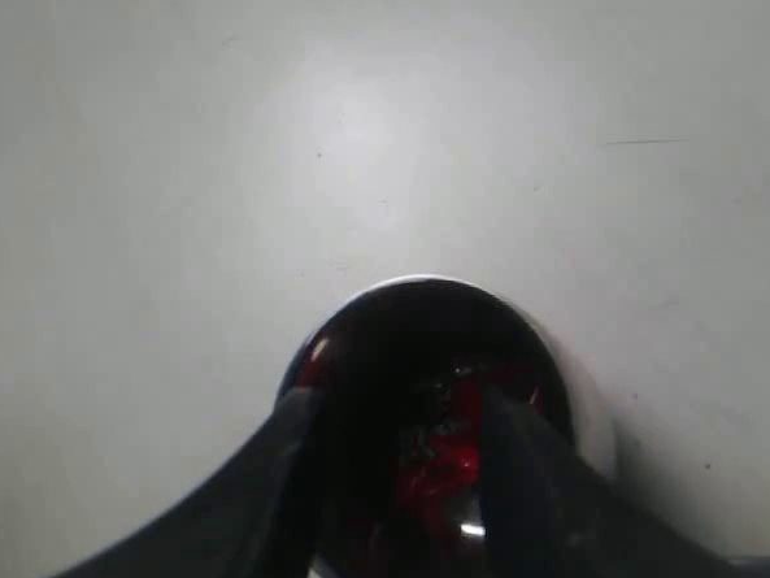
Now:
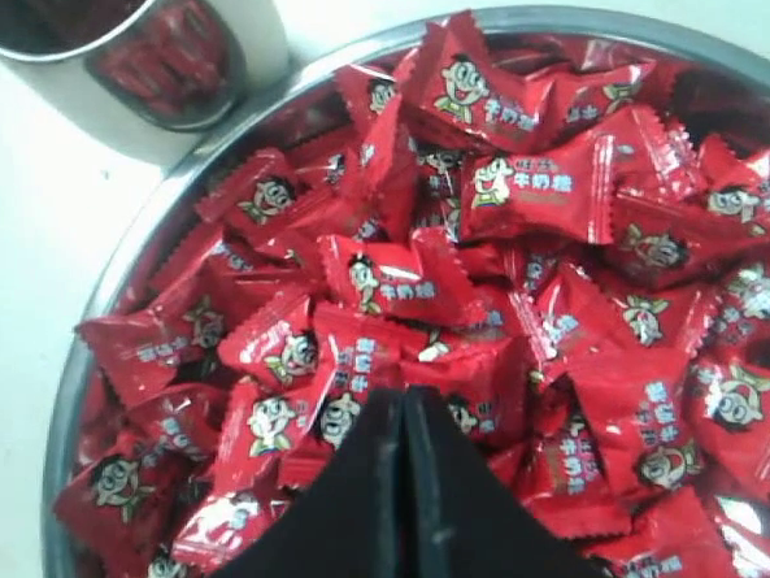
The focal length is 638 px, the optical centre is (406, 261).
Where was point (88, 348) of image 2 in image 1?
out of view
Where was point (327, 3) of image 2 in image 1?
[652, 364]
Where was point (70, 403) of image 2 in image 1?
out of view
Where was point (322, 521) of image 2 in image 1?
on the gripper
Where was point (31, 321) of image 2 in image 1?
out of view
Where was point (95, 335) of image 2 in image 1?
out of view
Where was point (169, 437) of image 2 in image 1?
out of view
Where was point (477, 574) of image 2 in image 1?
on the gripper
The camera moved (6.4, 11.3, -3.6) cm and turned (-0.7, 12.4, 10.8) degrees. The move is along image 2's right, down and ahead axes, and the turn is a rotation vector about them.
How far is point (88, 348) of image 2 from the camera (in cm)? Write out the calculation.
In image 1: out of view, so can't triangulate
Depth ≈ 17.3 cm
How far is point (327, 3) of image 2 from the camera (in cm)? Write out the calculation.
In image 1: (652, 364)
Lens distortion: small
Corrected for the turn = (652, 364) rotated by (0.7, -12.4, -10.8) degrees = (517, 318)
Parallax in y = 318 - 3 = 315 px
Pixels from centre = 318 - 261 = 57 px
Depth = (focal length · move down - pixels from centre · move ahead) / parallax = (638 · 11.3 - 57 · (-3.6)) / 315 = (7209.4 - (-205.2)) / 315 = 7414.6 / 315 = 23.5 cm
